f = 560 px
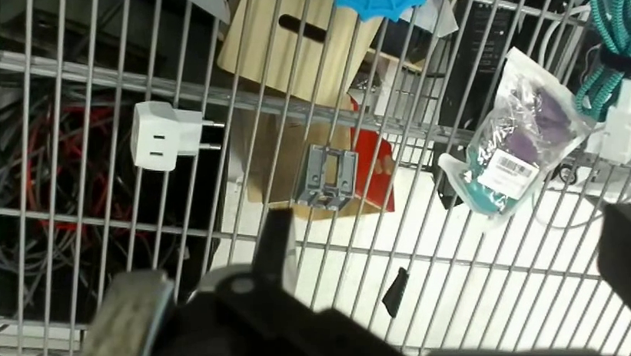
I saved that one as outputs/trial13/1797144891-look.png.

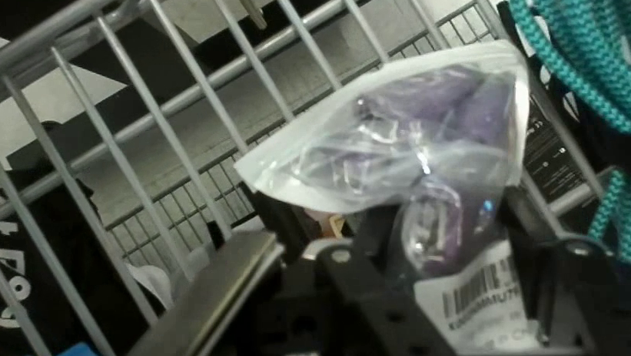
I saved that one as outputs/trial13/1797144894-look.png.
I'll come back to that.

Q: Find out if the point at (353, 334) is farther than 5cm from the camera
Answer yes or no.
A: Yes
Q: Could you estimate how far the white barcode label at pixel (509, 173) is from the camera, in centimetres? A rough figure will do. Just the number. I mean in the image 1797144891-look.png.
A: 46
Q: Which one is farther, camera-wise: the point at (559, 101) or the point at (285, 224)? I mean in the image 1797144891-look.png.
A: point at (559, 101)
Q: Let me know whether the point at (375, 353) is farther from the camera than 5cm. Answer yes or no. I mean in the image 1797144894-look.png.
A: Yes
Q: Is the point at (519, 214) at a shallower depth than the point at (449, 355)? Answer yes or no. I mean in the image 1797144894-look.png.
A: No
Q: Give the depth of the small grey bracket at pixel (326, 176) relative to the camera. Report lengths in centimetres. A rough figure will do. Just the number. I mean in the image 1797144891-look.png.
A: 46
